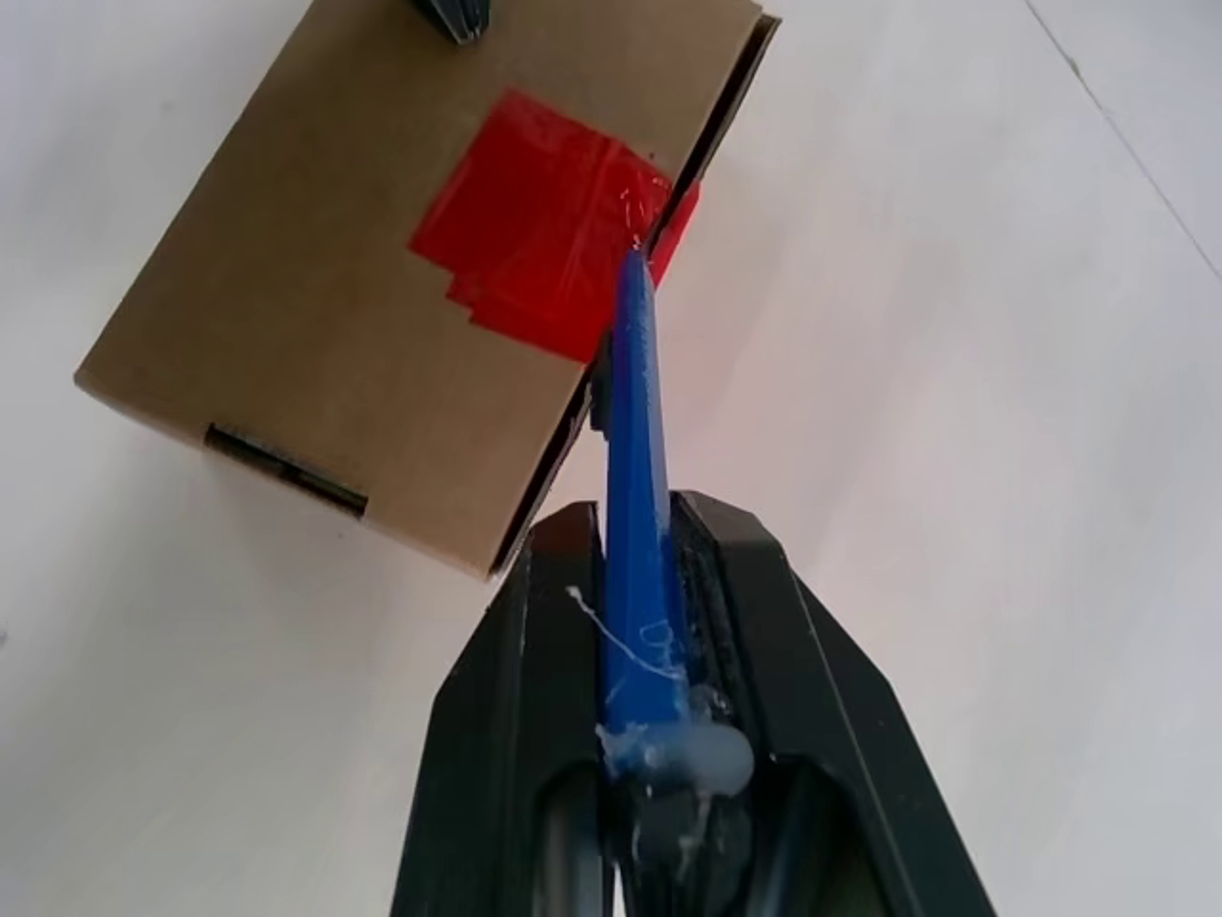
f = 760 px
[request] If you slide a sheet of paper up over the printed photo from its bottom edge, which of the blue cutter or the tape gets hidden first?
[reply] the blue cutter
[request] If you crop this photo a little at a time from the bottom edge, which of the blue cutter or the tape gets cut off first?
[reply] the blue cutter
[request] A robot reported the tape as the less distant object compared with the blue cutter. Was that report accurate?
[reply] no
